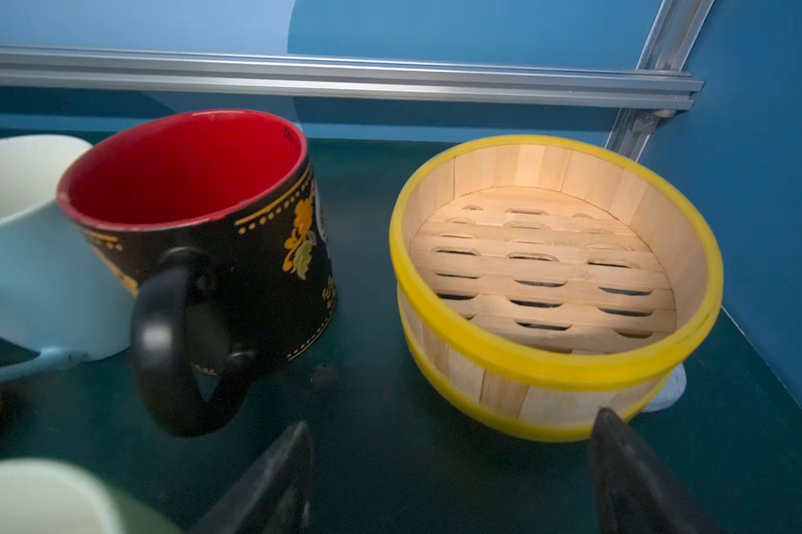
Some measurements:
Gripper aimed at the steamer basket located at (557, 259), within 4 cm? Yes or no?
no
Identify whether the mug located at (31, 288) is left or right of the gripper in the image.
left
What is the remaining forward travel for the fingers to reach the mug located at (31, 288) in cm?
7.2 cm
